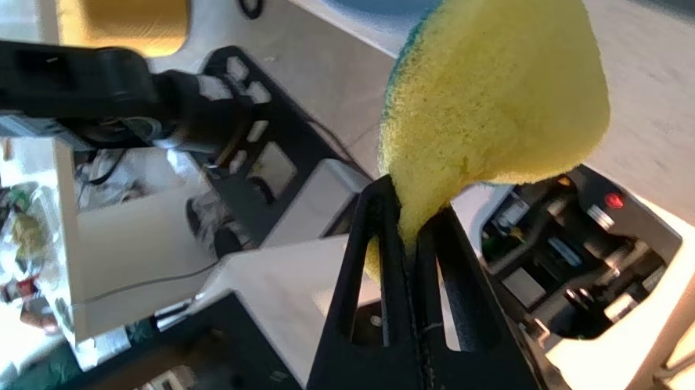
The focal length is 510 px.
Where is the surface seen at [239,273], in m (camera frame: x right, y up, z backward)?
(-0.062, -0.045, -0.290)

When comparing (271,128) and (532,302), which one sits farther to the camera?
(532,302)

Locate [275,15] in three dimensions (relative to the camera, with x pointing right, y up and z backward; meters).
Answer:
(-0.260, 0.644, -1.844)

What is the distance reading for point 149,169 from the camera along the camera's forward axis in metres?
3.015

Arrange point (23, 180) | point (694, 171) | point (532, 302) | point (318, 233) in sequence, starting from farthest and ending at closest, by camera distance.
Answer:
point (23, 180) > point (532, 302) > point (318, 233) > point (694, 171)

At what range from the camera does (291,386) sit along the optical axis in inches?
9.81

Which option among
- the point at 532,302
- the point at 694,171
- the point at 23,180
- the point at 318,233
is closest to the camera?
the point at 694,171

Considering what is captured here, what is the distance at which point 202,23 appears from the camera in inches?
84.97

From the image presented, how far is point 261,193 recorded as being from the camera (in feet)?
1.903

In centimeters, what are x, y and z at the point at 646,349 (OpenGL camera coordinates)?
(56.0, -29.1, -92.2)

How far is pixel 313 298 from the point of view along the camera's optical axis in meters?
0.313

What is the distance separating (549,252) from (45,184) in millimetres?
1258

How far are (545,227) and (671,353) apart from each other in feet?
1.081

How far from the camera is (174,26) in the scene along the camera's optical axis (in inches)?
85.20

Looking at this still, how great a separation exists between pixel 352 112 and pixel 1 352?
135.36 inches

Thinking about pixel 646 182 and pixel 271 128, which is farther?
pixel 271 128

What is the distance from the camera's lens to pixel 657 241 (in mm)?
893

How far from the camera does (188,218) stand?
80.80 inches

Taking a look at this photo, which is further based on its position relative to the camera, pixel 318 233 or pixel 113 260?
pixel 113 260

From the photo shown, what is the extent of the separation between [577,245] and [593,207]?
0.085 m

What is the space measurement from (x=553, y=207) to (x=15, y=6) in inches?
48.45

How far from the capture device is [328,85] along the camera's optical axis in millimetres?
1720

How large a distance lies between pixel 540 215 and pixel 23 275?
4.924 ft
